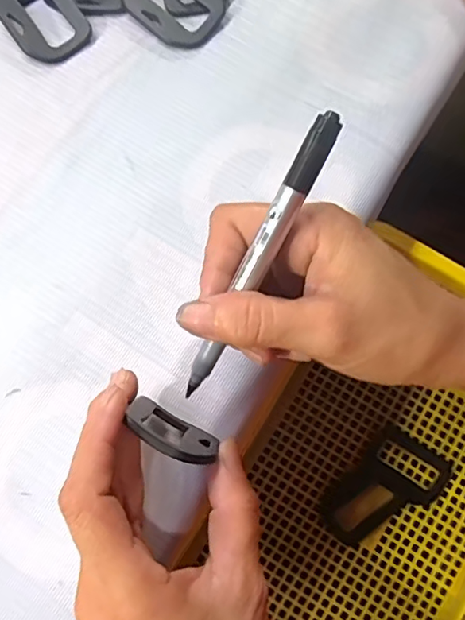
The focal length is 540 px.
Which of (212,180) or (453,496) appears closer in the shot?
(212,180)

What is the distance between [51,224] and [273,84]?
0.150 m

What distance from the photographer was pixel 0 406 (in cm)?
25.4

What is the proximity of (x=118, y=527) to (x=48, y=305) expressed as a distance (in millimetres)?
133

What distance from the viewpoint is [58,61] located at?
314mm

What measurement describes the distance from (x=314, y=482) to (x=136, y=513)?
0.226m

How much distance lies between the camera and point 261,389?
0.262 m

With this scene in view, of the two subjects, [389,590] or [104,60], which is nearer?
[104,60]

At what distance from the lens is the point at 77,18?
1.047 feet

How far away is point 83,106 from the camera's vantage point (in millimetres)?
309

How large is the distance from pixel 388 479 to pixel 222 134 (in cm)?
28.1

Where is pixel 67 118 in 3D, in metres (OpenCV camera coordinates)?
(-0.095, -0.109, 0.306)

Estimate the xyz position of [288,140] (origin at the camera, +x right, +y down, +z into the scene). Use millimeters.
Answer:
(31, -94, 309)

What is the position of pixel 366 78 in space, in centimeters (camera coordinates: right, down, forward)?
(7.5, -13.2, 32.3)

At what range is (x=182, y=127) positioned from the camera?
30.9 centimetres

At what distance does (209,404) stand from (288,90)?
0.187 m

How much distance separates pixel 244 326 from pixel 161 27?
0.218 m

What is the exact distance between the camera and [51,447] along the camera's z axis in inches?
9.80

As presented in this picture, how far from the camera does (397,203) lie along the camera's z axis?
0.619 meters

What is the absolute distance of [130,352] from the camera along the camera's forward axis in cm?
26.6

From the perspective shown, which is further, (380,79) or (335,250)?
(380,79)

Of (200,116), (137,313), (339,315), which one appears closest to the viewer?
(339,315)

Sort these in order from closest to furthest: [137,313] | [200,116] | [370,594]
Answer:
[137,313] → [200,116] → [370,594]
